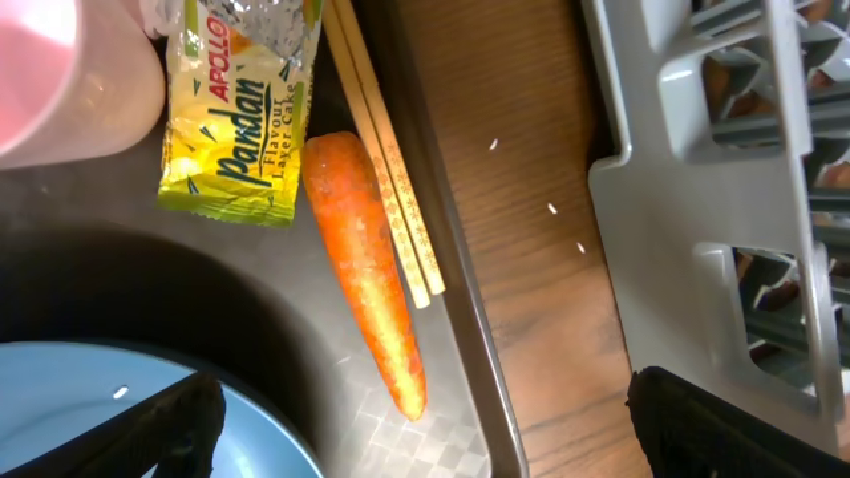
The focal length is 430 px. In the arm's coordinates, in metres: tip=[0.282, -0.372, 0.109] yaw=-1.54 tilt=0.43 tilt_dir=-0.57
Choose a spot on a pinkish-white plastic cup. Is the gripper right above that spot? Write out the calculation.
Pinkish-white plastic cup: at (81, 71)
Going straight down, the gripper lands at: (373, 301)
Gap right in the picture ~ -0.077 m
Gap up in the picture ~ 0.072 m
Picture right, in the arm's axes = (cos(yaw), sin(yaw)) = (cos(-1.54), sin(-1.54)) = (0.031, -1.000)
Picture up, in the arm's axes = (-sin(yaw), cos(yaw)) = (1.000, 0.031)
Move = gap right * picture right + gap up * picture up = -0.077 * (0.031, -1.000) + 0.072 * (1.000, 0.031) = (0.070, 0.079) m
New position = tip + move = (0.282, -0.372) + (0.070, 0.079) = (0.352, -0.293) m
Distance to move = sqrt(0.070**2 + 0.079**2) = 0.106 m
Lined up (within 0.02 m)? 0.106 >= 0.02, so no
